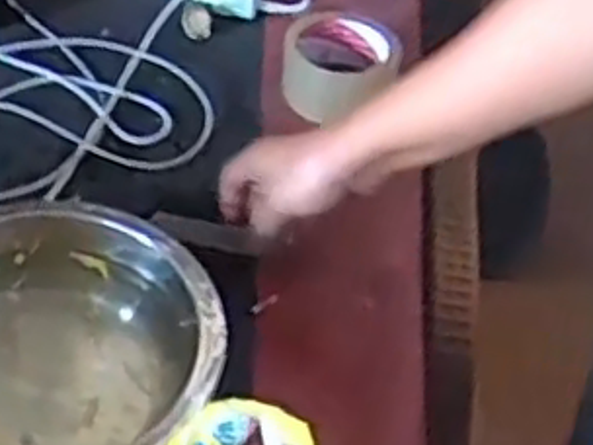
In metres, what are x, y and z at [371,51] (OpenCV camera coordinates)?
(0.067, -0.152, 1.002)

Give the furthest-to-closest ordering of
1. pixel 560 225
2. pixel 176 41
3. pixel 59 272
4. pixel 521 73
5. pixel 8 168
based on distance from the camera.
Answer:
1. pixel 560 225
2. pixel 176 41
3. pixel 8 168
4. pixel 59 272
5. pixel 521 73

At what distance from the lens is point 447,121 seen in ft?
2.295

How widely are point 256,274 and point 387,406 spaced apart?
0.128 m

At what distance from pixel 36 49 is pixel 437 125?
1.403ft

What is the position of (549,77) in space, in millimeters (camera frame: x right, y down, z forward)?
(148, -86, 667)

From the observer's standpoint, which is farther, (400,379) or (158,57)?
(158,57)

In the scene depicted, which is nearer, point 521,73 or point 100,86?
point 521,73

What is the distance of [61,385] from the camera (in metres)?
0.723

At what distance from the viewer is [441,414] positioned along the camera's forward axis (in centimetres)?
117.7

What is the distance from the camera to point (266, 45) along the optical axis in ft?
3.364

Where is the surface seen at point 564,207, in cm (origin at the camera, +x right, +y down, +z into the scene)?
(33.5, -1.9, 143.4)

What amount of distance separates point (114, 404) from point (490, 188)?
78.2 cm

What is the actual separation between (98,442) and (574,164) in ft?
2.740

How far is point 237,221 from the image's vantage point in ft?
2.714

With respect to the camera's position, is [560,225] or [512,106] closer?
[512,106]

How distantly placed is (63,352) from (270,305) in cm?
14.9

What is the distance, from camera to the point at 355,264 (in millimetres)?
823

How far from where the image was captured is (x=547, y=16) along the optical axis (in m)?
0.645

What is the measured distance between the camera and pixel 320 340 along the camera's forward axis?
0.799 metres

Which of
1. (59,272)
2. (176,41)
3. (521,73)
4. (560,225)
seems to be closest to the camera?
(521,73)

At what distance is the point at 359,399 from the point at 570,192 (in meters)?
0.717

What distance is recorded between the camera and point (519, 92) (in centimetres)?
67.9
